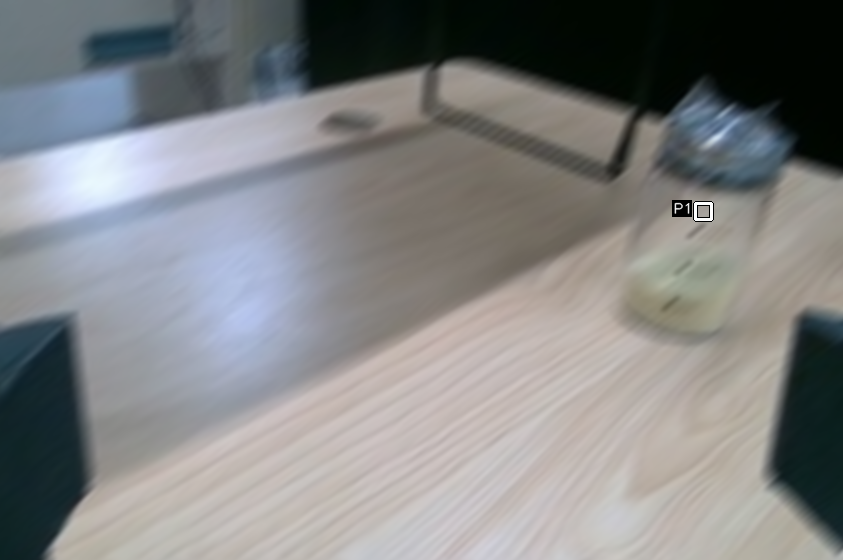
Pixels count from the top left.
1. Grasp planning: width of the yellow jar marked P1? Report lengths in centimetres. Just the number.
7.2
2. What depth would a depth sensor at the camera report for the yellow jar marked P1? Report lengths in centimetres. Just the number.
43.1
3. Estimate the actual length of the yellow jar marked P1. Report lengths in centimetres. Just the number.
13.7
